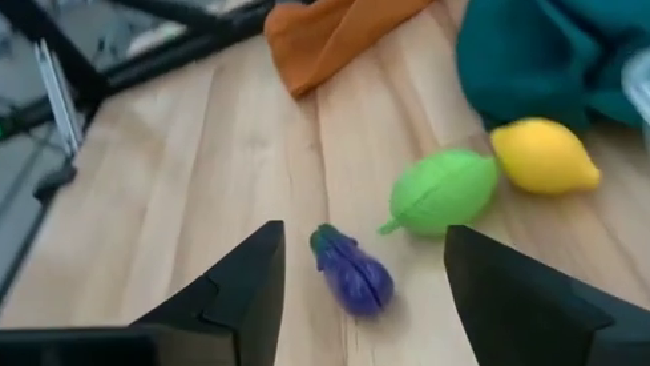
(1) Depth estimate for the surface at (424, 217), please. Roughly is fine.
Solution: 26 cm.
(2) Depth estimate for the surface at (259, 341), please. Roughly is fine.
Solution: 8 cm.
(3) Depth estimate for the surface at (178, 99), please. Roughly is fine.
Solution: 55 cm.
